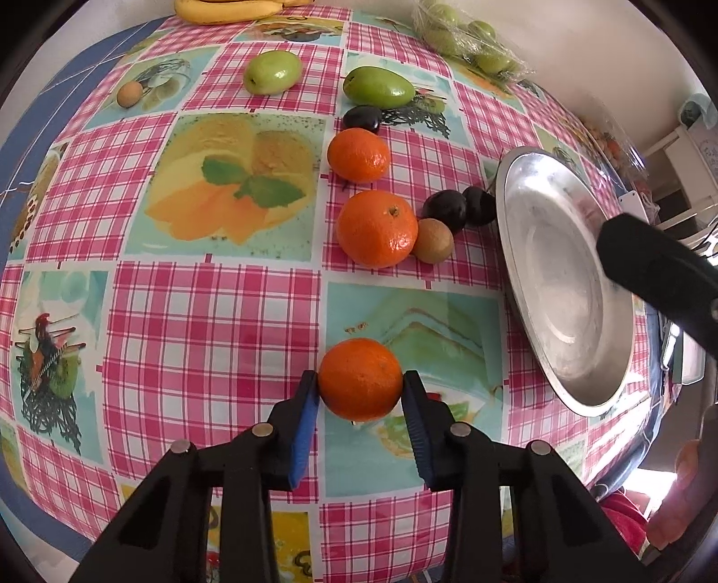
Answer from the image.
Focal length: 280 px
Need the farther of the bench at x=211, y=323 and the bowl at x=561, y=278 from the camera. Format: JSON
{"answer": "bowl"}
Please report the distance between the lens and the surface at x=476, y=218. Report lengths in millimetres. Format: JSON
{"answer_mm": 163}
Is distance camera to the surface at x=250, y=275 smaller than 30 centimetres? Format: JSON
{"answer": true}
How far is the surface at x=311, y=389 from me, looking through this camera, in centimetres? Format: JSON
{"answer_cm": 10.5}
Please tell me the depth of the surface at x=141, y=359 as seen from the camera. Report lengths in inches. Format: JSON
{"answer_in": 4.2}
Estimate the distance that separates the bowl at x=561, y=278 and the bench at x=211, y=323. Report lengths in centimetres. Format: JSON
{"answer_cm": 26.5}
